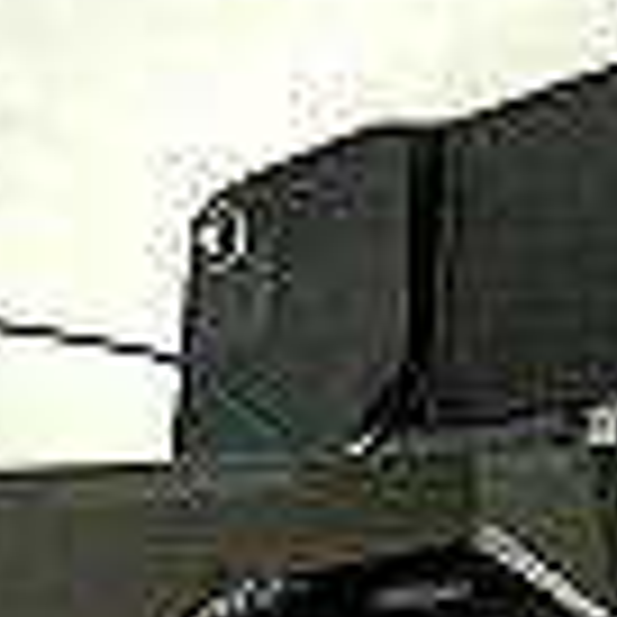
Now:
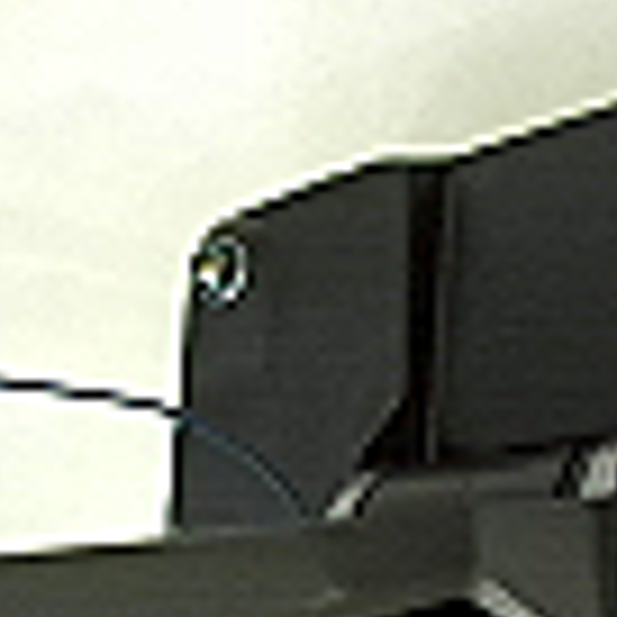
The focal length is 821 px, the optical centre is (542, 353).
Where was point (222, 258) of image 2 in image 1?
[222, 223]
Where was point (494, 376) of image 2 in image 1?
[495, 338]
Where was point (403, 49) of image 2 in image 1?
[402, 19]
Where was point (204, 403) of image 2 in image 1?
[205, 370]
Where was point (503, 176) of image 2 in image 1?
[502, 140]
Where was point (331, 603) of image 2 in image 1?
[332, 536]
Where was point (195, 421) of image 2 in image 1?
[196, 388]
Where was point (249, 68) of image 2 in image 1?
[247, 39]
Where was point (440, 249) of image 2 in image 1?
[439, 213]
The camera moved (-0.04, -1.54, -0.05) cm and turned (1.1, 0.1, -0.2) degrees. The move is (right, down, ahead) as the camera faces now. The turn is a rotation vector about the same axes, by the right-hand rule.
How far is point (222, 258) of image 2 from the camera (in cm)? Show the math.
In image 1: (222, 223)
Lens distortion: small
Without the rotation = (222, 223) rotated by (-1.1, -0.1, 0.2) degrees = (222, 238)
Shift in y = 238 - 258 = -20 px
Pixels from centre = 238 - 353 = -115 px
Depth = (focal length * move down - pixels from centre * move ahead) / shift = (821 * (-1.54) - (-115) * (-0.05)) / (-20) = (-1264.34 - 5.75) / (-20) = -1270.09 / (-20) = 63.5 cm
